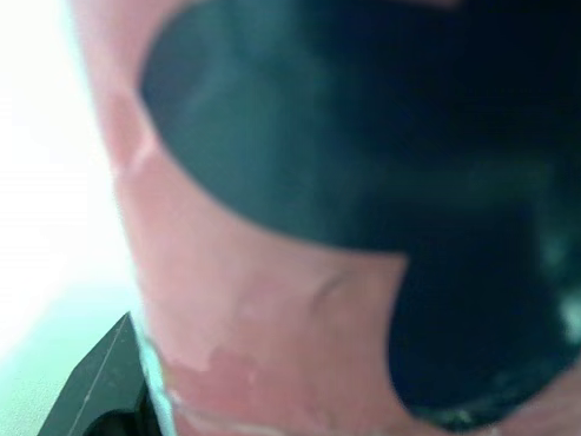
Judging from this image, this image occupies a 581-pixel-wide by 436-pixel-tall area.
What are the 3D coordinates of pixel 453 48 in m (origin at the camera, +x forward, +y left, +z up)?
(0.070, -0.025, 0.026)

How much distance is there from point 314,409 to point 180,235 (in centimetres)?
3.7

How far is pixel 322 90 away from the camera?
71 mm

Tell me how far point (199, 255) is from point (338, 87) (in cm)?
3.6

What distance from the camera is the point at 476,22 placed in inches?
2.73

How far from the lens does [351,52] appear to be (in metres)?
0.071

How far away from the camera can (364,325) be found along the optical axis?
2.74 inches

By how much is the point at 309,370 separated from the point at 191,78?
0.167 feet

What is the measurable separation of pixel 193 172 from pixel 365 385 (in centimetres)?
4.5

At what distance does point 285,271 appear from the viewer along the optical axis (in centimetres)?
7.4

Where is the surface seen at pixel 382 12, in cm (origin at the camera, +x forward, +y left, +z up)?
(8.1, -1.6, 3.6)

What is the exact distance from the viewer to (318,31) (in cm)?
7.1

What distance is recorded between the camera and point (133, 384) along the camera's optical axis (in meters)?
0.073

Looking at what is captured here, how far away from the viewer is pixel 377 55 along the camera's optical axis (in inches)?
2.80

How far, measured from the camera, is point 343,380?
6.7cm

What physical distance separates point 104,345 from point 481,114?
0.076 metres

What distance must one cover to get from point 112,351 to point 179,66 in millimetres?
50

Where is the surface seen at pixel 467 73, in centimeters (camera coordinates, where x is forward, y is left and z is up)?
(7.1, -2.8, 2.3)
